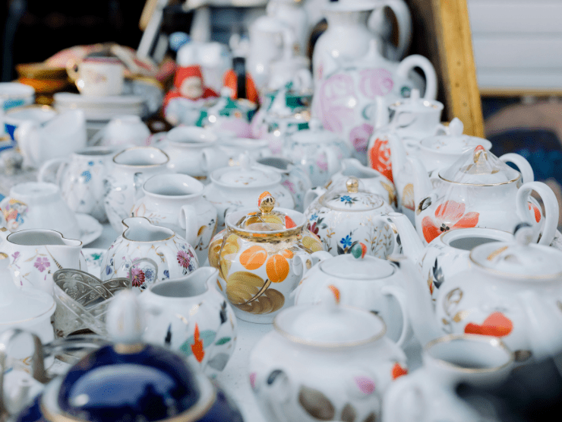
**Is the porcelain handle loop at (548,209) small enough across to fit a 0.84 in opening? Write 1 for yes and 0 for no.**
0

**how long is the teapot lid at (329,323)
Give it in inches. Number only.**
4.1

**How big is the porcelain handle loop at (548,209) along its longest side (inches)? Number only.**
2.9

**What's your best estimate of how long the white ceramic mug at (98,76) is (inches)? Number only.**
4.3

